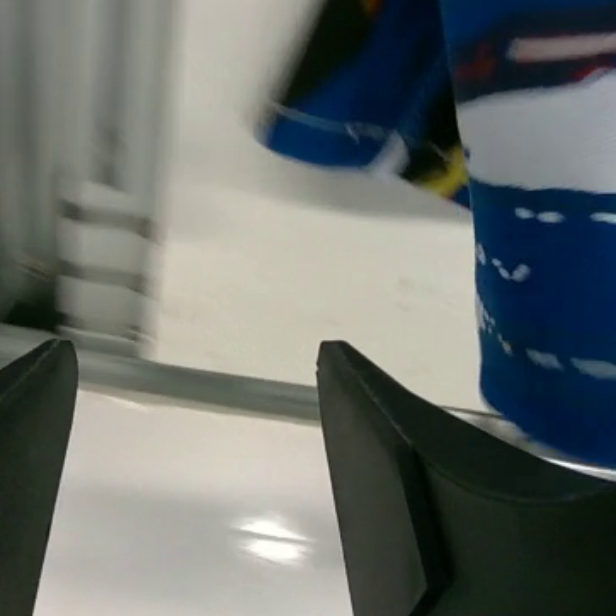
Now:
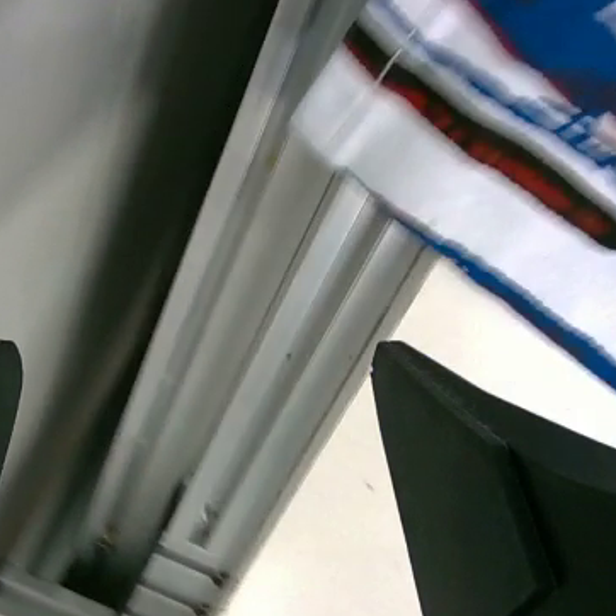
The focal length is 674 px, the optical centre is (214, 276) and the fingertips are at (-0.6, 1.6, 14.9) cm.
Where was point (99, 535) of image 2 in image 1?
[25, 263]
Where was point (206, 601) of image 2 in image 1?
[140, 271]
